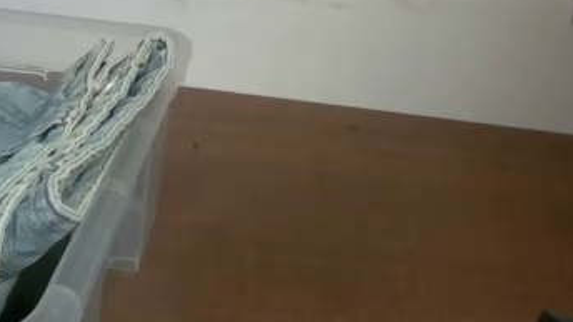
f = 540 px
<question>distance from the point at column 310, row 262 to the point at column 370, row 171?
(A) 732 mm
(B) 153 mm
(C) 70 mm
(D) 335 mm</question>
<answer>B</answer>
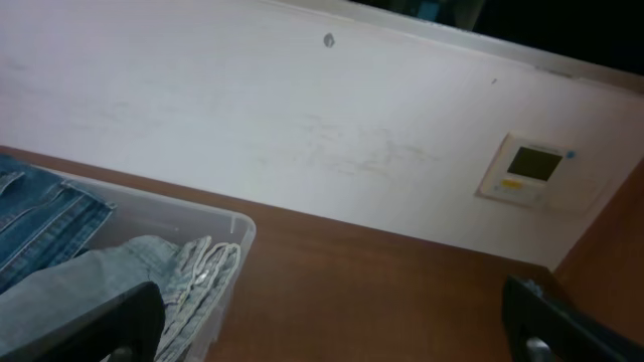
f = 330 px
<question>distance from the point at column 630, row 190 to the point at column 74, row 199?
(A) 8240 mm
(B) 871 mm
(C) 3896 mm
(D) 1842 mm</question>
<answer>B</answer>
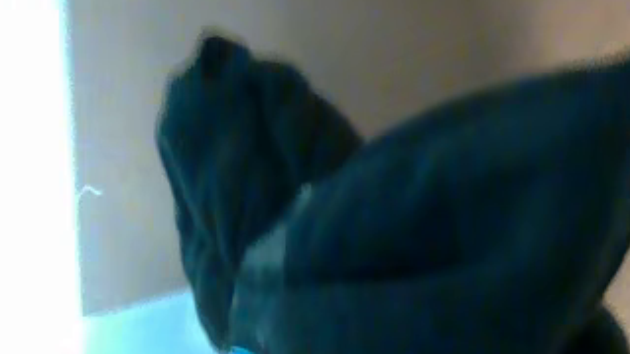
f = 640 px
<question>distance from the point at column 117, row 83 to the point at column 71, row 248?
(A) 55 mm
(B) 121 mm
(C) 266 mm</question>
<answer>C</answer>
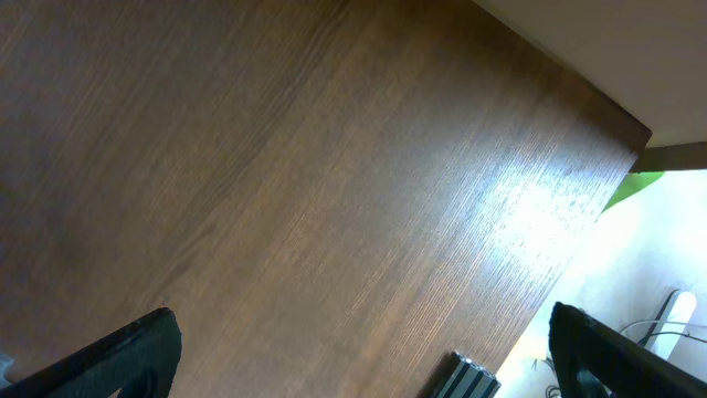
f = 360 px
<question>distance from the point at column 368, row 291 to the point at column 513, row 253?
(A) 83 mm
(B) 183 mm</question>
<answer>B</answer>
